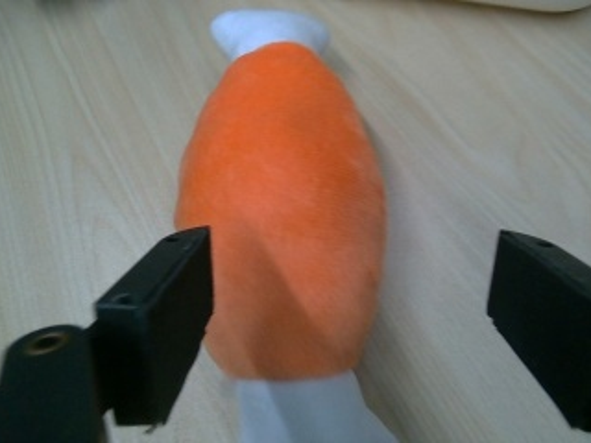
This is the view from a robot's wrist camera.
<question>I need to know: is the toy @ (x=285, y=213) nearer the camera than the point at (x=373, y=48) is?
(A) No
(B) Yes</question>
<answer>(B) Yes</answer>
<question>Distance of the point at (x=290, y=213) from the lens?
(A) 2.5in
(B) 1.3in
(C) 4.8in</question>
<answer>(C) 4.8in</answer>
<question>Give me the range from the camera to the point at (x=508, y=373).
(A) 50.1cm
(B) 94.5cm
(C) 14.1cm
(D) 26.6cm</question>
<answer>(C) 14.1cm</answer>
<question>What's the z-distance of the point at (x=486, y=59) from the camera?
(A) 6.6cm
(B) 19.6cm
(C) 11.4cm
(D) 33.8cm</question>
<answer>(B) 19.6cm</answer>
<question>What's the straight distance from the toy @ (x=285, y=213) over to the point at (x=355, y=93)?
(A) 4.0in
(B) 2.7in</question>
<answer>(A) 4.0in</answer>
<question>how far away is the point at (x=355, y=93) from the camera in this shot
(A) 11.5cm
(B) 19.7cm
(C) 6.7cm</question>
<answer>(B) 19.7cm</answer>
